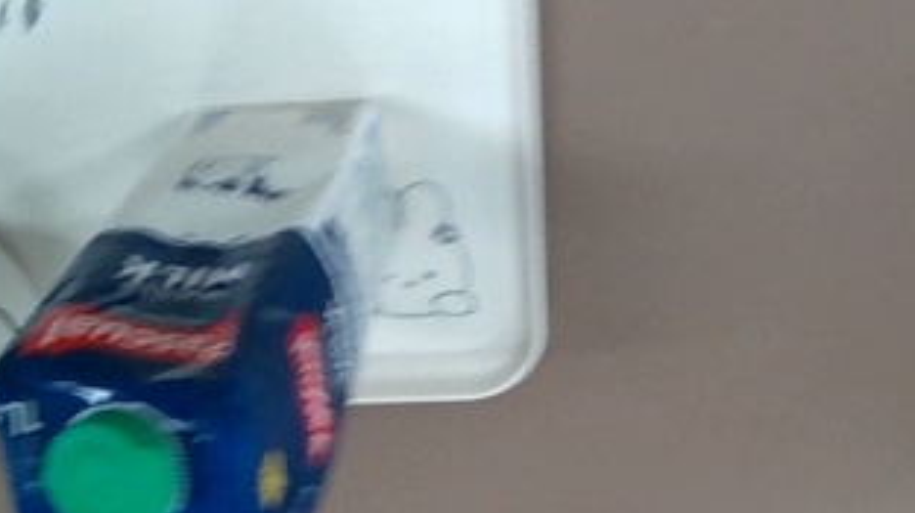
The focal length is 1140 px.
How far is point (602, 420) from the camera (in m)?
0.525
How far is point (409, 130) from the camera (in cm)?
46.0
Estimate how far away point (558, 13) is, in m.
0.450
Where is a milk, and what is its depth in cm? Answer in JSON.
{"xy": [174, 385], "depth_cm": 27.8}
